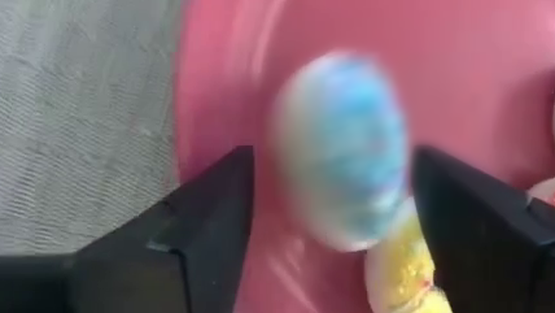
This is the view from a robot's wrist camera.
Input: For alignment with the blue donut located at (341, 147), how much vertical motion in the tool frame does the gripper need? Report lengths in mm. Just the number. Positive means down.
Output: -10
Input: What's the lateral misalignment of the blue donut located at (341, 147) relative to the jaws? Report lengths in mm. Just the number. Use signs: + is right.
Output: -1
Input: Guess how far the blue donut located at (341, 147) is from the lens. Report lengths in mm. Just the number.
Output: 100
